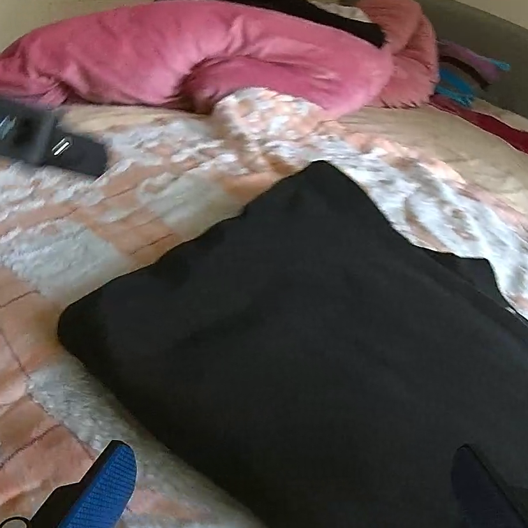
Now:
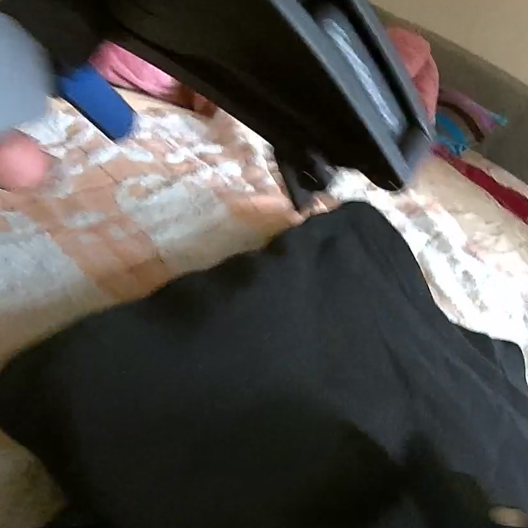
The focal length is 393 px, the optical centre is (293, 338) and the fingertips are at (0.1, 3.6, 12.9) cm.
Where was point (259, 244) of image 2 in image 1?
[238, 211]
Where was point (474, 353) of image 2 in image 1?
[443, 272]
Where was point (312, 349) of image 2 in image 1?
[291, 284]
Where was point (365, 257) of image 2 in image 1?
[328, 206]
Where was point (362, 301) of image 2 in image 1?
[331, 242]
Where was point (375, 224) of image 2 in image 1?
[331, 178]
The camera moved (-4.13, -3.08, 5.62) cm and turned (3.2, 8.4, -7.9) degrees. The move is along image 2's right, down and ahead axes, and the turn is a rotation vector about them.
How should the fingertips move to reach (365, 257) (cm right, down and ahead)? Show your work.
In image 1: (328, 206)
Lens distortion: small
Corrected for the turn = (328, 206) rotated by (-3.2, -8.4, 7.9) degrees = (286, 233)
Disparity in x = 286 − 365 = -79 px
Pixels from centre = 286 − 293 = -7 px
Depth = (focal length × move right − pixels from centre × move ahead) / disparity = (393 × (-4.13) − (-7) × 5.62) / (-79) = (-1623.09 − (-39.34)) / (-79) = -1583.75 / (-79) = 20.0 cm
Right of the camera ≈ 3.8 cm
Down from the camera ≈ -4.2 cm
Offset = (right, down, depth) − fingertips = (3.8, -4.2, 20.0) − (0.1, 3.6, 12.9) = (3.7, -7.8, 7.1) cm
If I closed now, would that point be between the fingertips? no
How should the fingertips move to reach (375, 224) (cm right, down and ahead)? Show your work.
In image 1: (331, 178)
Lens distortion: small
Corrected for the turn = (331, 178) rotated by (-3.2, -8.4, 7.9) degrees = (293, 207)
Disparity in x = 293 − 375 = -82 px
Pixels from centre = 293 − 293 = 0 px
Depth = (focal length × move right − pixels from centre × move ahead) / disparity = (393 × (-4.13) − 0 × 5.62) / (-82) = (-1623.09 − 0) / (-82) = -1623.09 / (-82) = 19.8 cm
Right of the camera ≈ 4.3 cm
Down from the camera ≈ -6.0 cm
Offset = (right, down, depth) − fingertips = (4.3, -6.0, 19.8) − (0.1, 3.6, 12.9) = (4.2, -9.6, 6.9) cm
If I closed now, would that point be between the fingertips? no
